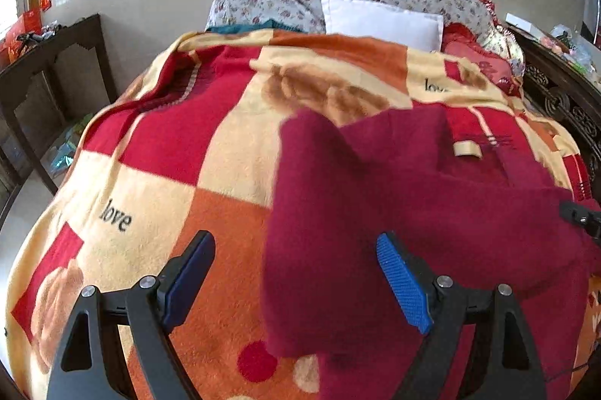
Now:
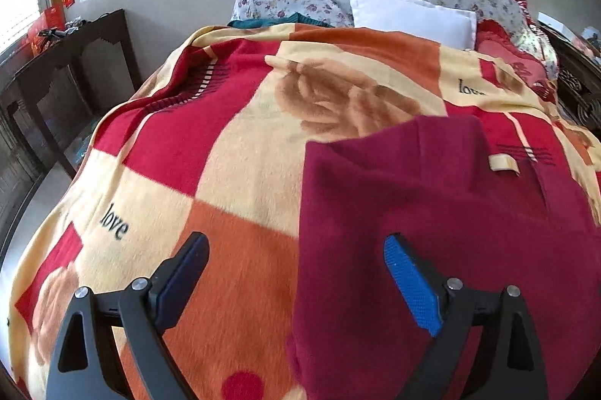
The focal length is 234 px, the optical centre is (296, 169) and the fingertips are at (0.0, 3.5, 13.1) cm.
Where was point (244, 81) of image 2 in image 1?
[231, 83]
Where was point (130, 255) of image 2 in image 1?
[136, 244]
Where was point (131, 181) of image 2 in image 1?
[129, 177]
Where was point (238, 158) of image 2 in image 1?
[235, 149]
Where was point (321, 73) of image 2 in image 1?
[301, 75]
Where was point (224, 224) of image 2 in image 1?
[226, 208]
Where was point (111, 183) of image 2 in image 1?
[108, 180]
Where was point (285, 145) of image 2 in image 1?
[276, 137]
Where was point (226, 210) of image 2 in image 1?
[228, 195]
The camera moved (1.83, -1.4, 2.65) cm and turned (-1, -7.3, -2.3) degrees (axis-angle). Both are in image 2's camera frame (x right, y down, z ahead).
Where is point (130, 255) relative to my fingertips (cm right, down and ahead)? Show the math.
Match in image 1: (136, 244)
Lens distortion: too large to triangulate
Estimated depth: about 14.2 cm
Right of the camera: about -13.1 cm
Down from the camera: about 6.8 cm
From the fingertips = (right, down, depth) - fingertips = (-13.1, 6.8, 14.2) - (0.0, 3.5, 13.1) = (-13.1, 3.3, 1.1) cm
If I closed now, would that point be between the fingertips? no
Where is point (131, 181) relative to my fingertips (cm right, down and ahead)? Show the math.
Match in image 1: (129, 177)
Lens distortion: significant, but it mostly cancels in the depth
With the camera's turn undone = (129, 177) rotated by (1, 7.3, 2.3) degrees = (170, 167)
Disparity in x = 170 - 131 = 39 px
Pixels from centre = 170 - 296 = -126 px
Depth = (focal length * move right - pixels from centre * move ahead) / disparity = (234 * 1.83 - (-126) * 2.65) / 39 = (428.22 - (-333.9)) / 39 = 762.12 / 39 = 19.5 cm
Right of the camera: about -16.8 cm
Down from the camera: about 1.3 cm
From the fingertips = (right, down, depth) - fingertips = (-16.8, 1.3, 19.5) - (0.0, 3.5, 13.1) = (-16.8, -2.2, 6.4) cm
If I closed now, would that point be between the fingertips? no
